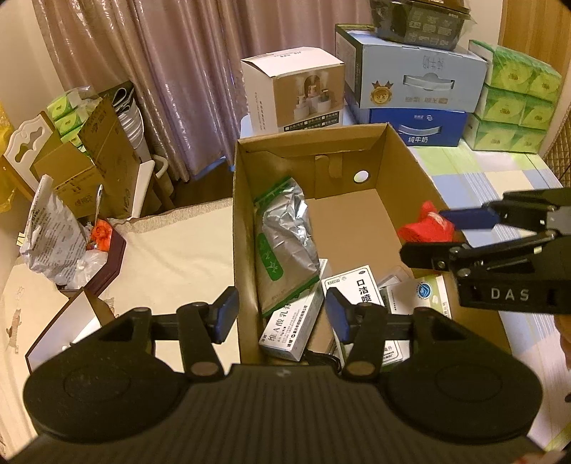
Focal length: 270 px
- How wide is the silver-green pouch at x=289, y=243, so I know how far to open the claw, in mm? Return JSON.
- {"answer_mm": 72}
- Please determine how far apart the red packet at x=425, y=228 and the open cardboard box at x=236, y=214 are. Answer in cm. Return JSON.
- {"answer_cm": 18}
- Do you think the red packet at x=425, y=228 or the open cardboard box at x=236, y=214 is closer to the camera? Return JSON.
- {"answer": "red packet"}
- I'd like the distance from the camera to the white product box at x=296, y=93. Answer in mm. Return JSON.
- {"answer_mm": 370}
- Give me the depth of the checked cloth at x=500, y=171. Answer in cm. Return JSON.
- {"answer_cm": 44}
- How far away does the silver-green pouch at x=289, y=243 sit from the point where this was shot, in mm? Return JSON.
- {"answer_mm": 308}
